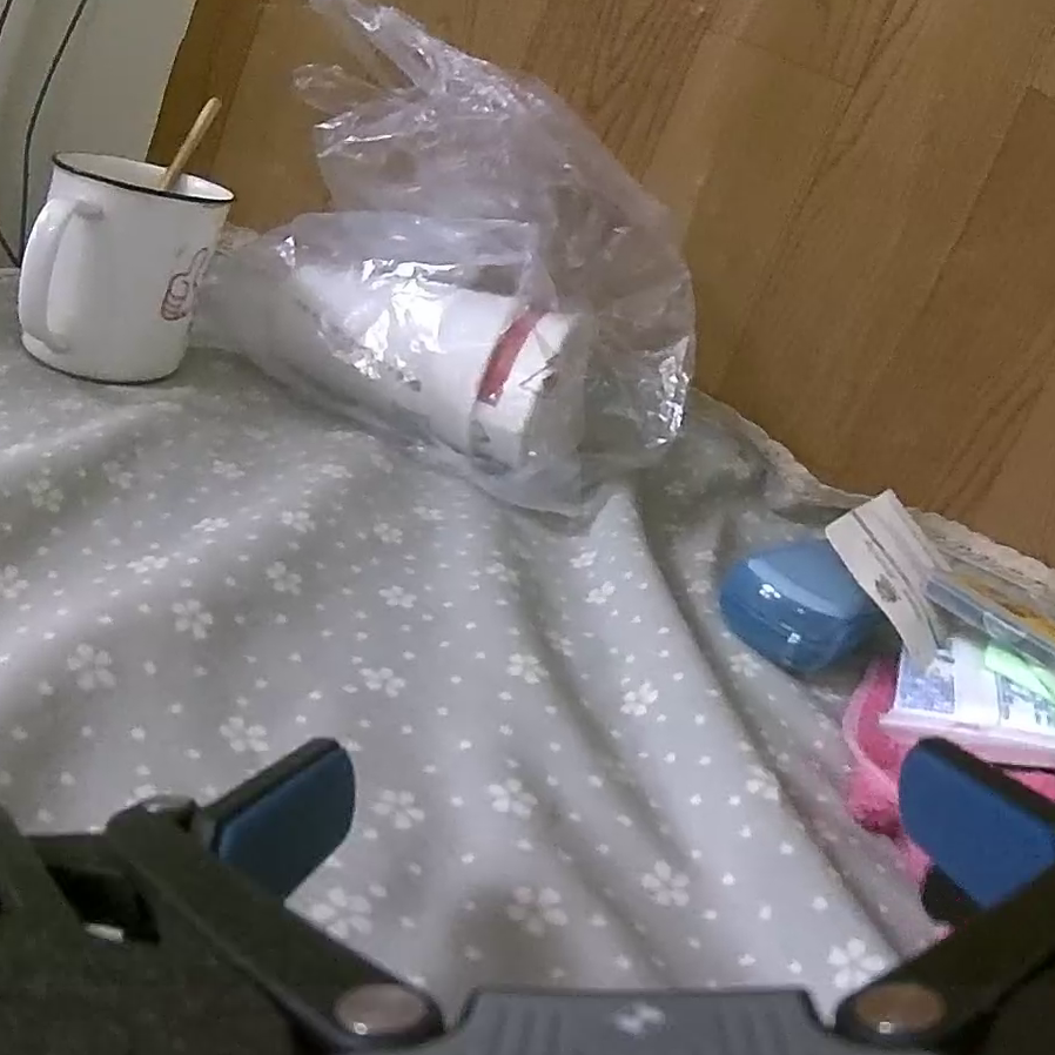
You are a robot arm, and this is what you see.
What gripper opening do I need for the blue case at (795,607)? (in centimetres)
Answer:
My estimate is 4.8 cm.
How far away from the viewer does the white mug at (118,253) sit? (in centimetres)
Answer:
Its depth is about 28.7 cm.
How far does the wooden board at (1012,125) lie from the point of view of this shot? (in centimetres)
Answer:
Somewhere near 41.4 cm.
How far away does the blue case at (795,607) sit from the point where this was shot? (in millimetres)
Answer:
Maybe 316 mm.
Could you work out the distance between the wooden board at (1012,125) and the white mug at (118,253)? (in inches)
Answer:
Estimated: 17.5 in.
